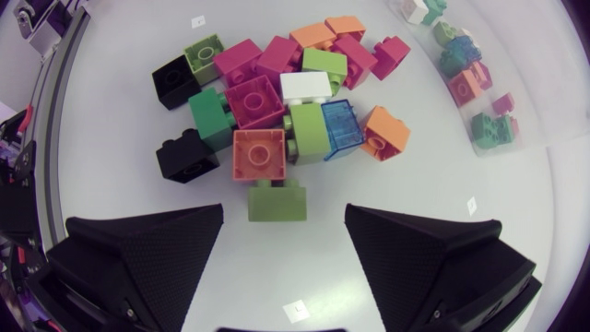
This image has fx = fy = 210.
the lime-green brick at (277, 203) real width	1.8 cm
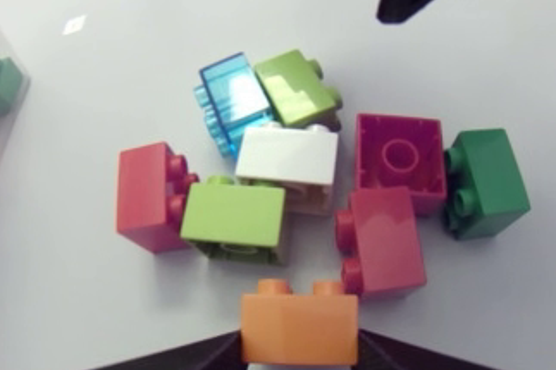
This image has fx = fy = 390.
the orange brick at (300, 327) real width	1.9 cm
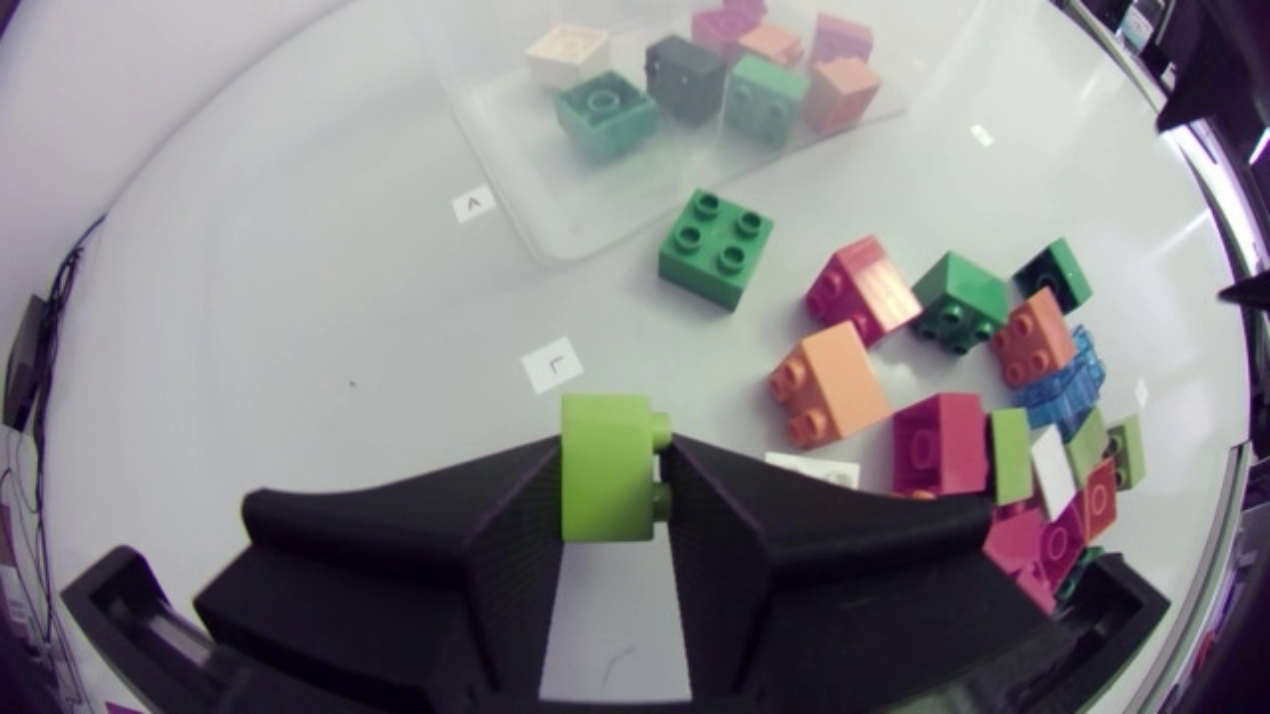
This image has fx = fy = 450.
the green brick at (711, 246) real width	3.0 cm
